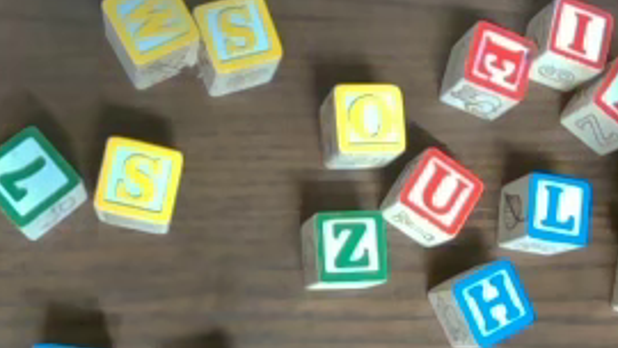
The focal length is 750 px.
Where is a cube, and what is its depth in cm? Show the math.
Location: (543, 218)
Opposite edges: (499, 209), (588, 216)
Size in the image = √((588 - 499)² + (216 - 209)²) = 89 px
True size ≈ 4.0 cm
Distance = focal length · true size / size in the image = 750 · 4.0 / 89 = 33.7 cm
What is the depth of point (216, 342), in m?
0.32
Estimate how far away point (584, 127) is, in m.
0.36
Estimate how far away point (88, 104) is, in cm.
32.1
